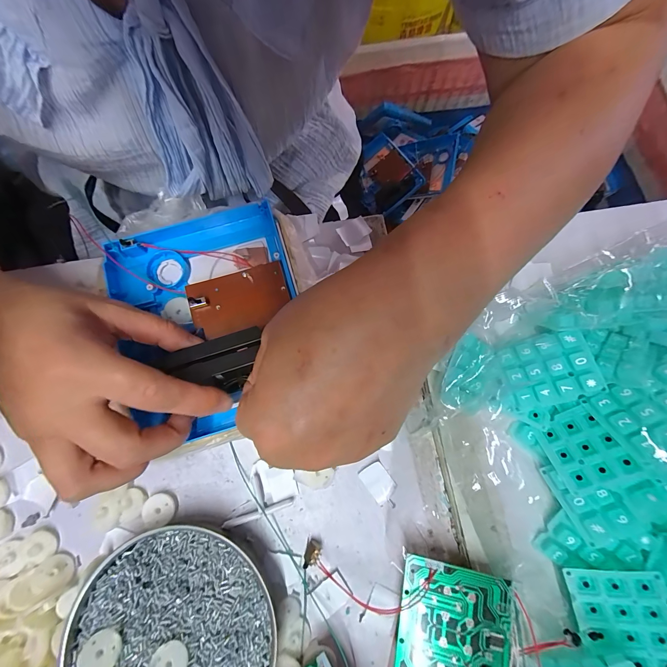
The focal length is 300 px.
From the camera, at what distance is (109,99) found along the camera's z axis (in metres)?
0.184

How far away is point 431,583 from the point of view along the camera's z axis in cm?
20.4

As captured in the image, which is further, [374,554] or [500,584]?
[374,554]

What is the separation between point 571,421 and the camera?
0.710 feet

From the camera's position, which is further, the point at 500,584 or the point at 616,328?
the point at 616,328

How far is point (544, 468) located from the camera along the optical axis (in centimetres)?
22.1

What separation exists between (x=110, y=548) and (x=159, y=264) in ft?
0.724

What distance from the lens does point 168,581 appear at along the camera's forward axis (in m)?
0.219

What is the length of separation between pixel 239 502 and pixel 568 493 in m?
0.235

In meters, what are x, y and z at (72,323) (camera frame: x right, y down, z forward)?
(-0.139, -0.005, 0.161)

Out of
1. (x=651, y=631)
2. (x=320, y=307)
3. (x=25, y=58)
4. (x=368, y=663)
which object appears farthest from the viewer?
(x=368, y=663)

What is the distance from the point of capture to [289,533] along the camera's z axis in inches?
9.13

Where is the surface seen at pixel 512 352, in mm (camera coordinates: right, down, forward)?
(137, 15, 231)

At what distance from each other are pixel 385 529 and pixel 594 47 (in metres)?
0.316

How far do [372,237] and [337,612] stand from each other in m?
0.302

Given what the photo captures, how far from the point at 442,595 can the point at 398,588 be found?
0.034 m

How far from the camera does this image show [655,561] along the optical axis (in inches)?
7.66

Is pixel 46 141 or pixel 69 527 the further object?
pixel 69 527

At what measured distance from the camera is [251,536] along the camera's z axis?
0.230 metres

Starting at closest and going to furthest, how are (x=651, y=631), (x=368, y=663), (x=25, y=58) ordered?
(x=25, y=58) < (x=651, y=631) < (x=368, y=663)

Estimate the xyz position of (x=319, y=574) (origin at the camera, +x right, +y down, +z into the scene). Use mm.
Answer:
(-11, 179, 225)

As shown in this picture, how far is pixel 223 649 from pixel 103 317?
239 millimetres

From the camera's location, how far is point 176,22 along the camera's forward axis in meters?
0.150
